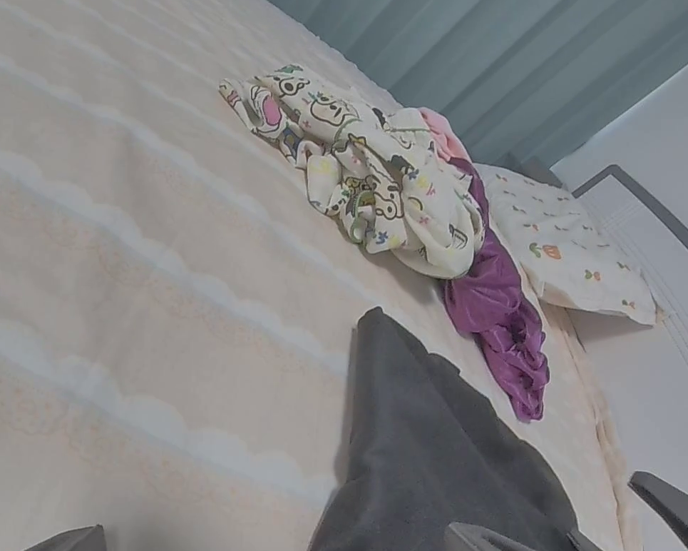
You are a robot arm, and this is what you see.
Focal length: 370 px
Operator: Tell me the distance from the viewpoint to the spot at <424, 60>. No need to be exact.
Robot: Estimated at 142 cm.
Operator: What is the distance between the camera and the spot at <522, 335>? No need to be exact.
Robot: Roughly 38 cm from the viewpoint.
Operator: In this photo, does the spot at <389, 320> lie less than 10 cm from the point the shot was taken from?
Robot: No
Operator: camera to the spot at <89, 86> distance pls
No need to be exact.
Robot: 21 cm or so.
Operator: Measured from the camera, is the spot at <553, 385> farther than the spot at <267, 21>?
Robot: No
